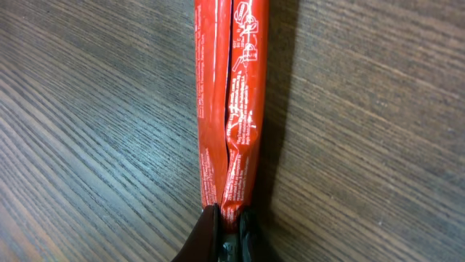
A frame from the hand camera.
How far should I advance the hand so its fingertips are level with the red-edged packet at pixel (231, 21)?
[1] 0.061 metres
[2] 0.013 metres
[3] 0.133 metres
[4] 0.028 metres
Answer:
2
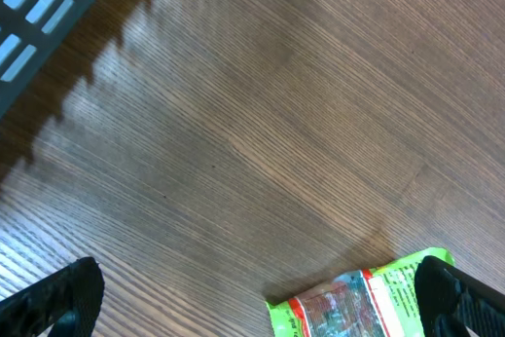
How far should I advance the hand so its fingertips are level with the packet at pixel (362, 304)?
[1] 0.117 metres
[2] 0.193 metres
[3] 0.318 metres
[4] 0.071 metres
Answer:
1
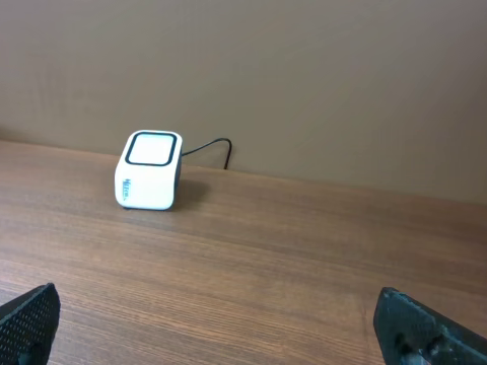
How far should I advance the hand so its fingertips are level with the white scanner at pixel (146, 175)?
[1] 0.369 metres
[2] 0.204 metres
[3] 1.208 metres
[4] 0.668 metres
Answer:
1
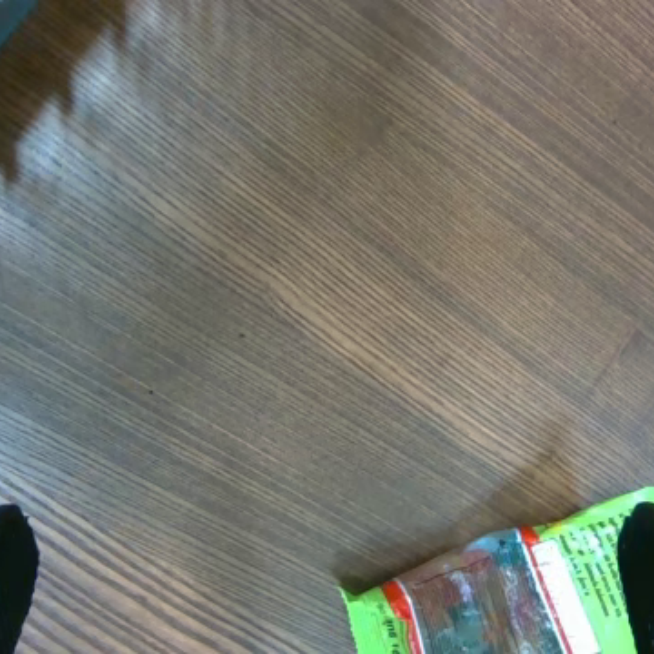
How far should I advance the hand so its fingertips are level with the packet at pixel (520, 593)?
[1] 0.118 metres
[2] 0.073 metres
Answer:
1
